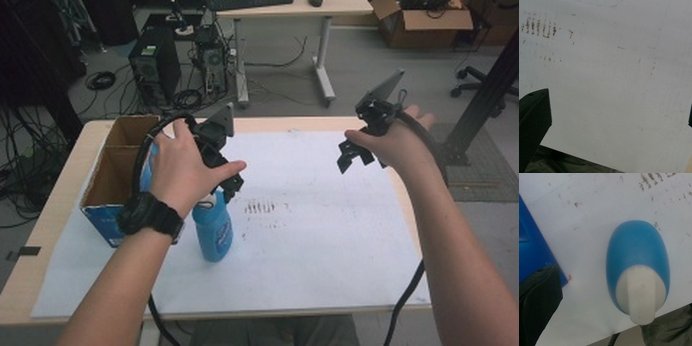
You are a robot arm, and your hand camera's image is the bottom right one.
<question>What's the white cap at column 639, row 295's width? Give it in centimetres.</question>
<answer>Approximately 3.1 cm</answer>
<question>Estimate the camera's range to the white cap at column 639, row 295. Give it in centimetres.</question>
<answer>Approximately 9.3 cm</answer>
